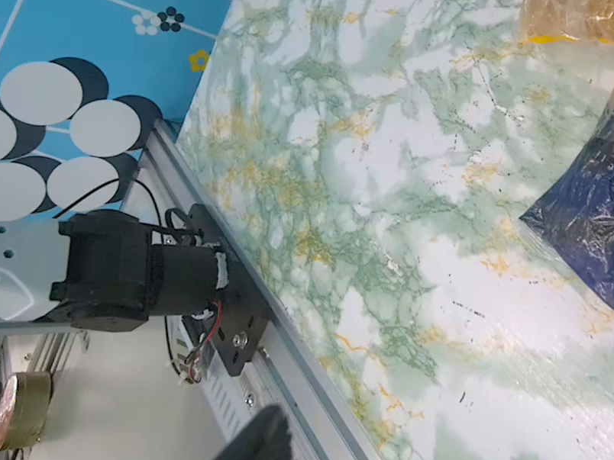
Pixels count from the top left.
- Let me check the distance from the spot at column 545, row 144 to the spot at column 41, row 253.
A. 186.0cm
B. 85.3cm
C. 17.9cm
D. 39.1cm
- D. 39.1cm
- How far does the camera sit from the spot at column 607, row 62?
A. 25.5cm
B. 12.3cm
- A. 25.5cm
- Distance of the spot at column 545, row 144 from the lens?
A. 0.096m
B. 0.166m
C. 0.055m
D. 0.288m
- D. 0.288m
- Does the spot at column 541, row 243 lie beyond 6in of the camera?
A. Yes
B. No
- A. Yes
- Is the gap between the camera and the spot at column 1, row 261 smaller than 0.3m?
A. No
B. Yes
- A. No
